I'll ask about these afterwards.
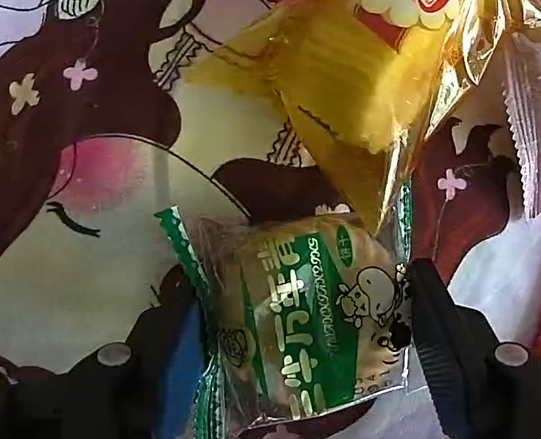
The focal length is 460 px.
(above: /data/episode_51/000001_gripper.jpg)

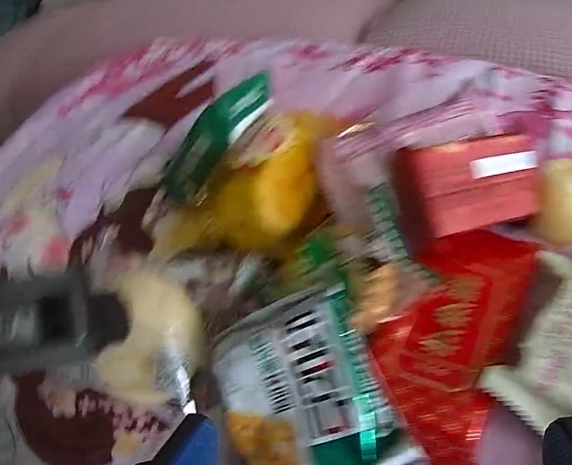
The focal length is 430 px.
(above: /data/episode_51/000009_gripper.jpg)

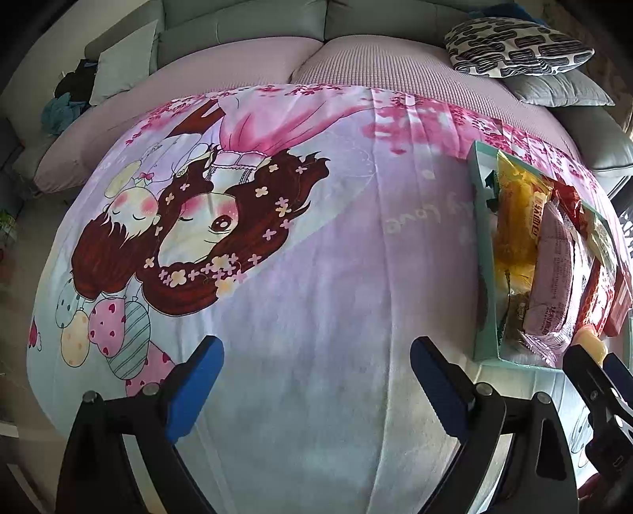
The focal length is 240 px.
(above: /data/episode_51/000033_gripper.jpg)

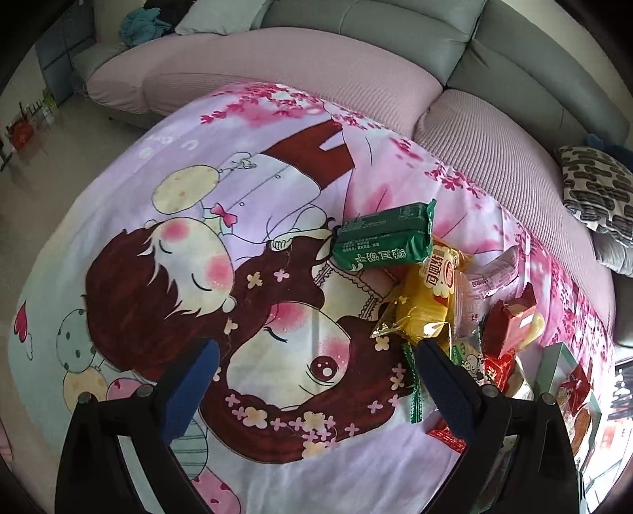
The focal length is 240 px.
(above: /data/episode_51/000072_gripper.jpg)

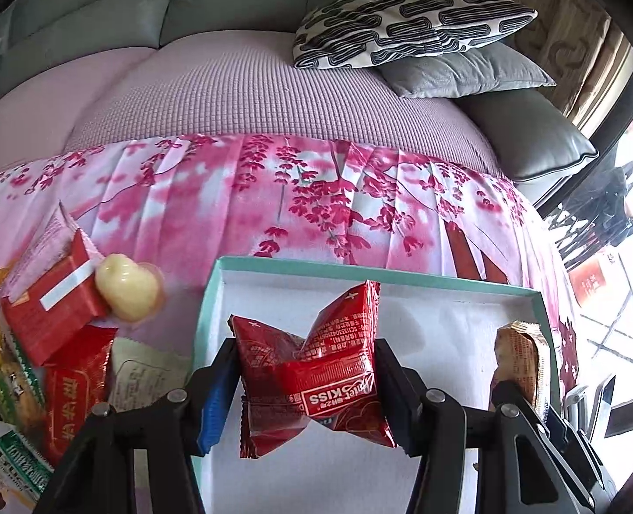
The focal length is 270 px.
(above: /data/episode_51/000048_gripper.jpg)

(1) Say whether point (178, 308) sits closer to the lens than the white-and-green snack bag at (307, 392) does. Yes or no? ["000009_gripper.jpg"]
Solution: No
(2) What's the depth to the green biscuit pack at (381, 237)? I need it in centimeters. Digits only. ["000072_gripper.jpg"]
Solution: 16.2
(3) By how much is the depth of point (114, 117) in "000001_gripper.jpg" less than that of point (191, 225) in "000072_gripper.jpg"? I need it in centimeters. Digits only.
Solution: 5.2
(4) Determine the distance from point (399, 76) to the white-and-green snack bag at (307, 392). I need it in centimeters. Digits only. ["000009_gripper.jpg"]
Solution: 26.0
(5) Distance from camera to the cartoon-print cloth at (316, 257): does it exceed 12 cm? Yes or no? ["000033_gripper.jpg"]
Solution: Yes
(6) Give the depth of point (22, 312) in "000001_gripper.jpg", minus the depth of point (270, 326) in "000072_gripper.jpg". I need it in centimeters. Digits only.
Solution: -4.8
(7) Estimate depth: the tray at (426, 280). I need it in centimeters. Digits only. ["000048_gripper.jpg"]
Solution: 17.3
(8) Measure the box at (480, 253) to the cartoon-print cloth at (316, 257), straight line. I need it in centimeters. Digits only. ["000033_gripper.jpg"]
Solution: 13.7
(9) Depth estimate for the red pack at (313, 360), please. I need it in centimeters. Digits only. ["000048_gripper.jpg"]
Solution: 8.7
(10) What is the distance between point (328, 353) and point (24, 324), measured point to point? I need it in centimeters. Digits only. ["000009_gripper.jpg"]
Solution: 8.9
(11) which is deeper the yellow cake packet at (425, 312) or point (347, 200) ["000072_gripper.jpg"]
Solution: point (347, 200)
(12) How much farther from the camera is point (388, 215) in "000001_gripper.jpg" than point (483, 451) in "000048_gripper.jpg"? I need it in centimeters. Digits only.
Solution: 5.4
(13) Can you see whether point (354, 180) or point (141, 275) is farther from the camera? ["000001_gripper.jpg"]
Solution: point (141, 275)
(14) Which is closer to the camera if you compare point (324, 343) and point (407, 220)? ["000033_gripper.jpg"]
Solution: point (324, 343)
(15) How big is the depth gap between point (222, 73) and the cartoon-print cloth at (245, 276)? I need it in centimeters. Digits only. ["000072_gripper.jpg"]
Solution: 18.0
